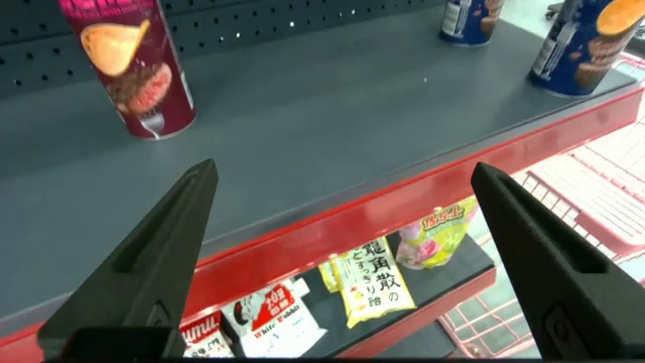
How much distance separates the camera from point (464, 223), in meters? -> 0.624 m
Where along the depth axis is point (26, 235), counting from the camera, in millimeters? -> 240 mm
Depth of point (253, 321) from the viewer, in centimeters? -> 56.4 cm
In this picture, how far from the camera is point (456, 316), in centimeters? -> 101.8 cm
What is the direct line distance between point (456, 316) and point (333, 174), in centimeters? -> 94.8 cm
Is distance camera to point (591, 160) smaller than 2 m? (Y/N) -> Y
